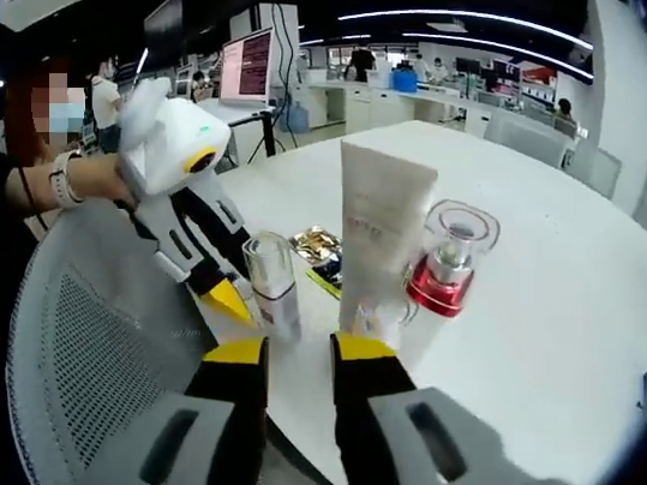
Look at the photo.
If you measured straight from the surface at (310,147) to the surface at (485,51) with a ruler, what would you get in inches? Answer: 212.3 inches.
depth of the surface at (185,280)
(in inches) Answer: 6.8 inches.
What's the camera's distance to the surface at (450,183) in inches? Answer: 20.3 inches.
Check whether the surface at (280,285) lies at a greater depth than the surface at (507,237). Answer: No.
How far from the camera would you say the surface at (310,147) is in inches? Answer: 28.1 inches.
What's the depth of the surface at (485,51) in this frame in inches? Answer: 123.9 inches.
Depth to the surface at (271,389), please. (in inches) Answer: 7.8 inches.
